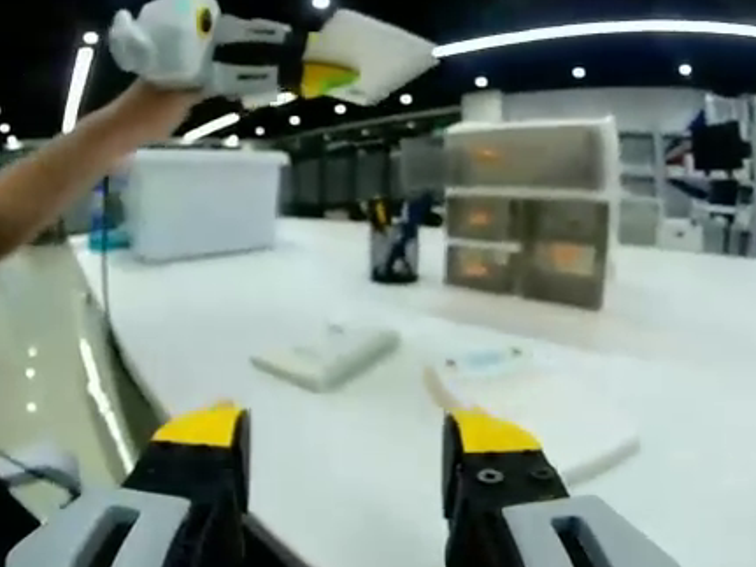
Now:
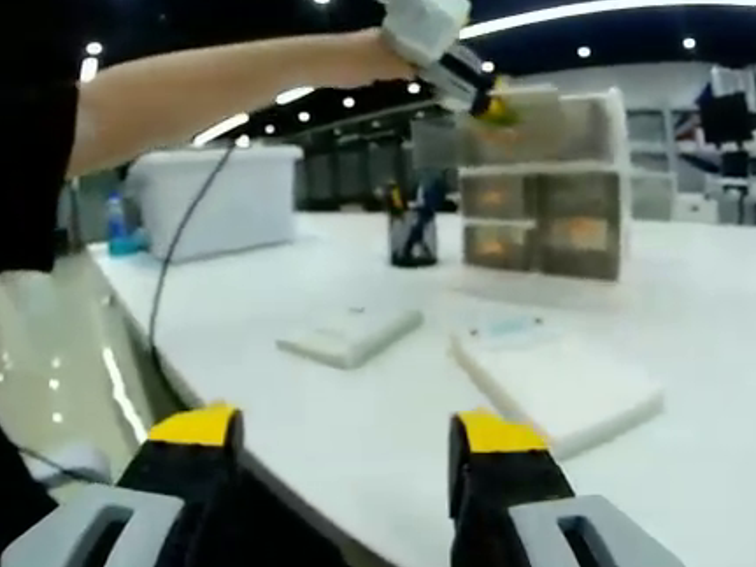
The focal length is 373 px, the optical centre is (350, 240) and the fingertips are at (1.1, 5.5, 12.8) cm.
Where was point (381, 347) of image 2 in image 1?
[356, 370]
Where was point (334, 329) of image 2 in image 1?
[309, 347]
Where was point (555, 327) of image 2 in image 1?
[533, 359]
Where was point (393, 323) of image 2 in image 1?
[370, 345]
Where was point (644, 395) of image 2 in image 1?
[623, 431]
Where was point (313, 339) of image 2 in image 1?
[286, 358]
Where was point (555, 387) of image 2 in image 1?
[534, 420]
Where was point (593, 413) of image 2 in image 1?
[572, 450]
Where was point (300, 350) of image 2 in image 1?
[273, 369]
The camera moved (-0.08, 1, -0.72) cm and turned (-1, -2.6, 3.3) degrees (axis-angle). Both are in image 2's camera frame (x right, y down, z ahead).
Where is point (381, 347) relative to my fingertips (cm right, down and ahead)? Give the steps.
Match in image 1: (356, 370)
Lens distortion: too large to triangulate
Depth by eye ≈ 28.8 cm
Right of the camera ≈ 2.4 cm
Down from the camera ≈ 8.5 cm
From the fingertips = (right, down, depth) - fingertips = (2.4, 8.5, 28.8) - (1.1, 5.5, 12.8) = (1.3, 3.0, 16.0) cm
Between the fingers? no
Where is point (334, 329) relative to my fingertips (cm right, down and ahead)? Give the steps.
Match in image 1: (309, 347)
Lens distortion: too large to triangulate
Depth by eye ≈ 31.6 cm
Right of the camera ≈ -1.4 cm
Down from the camera ≈ 7.7 cm
From the fingertips = (right, down, depth) - fingertips = (-1.4, 7.7, 31.6) - (1.1, 5.5, 12.8) = (-2.5, 2.2, 18.8) cm
Between the fingers? no
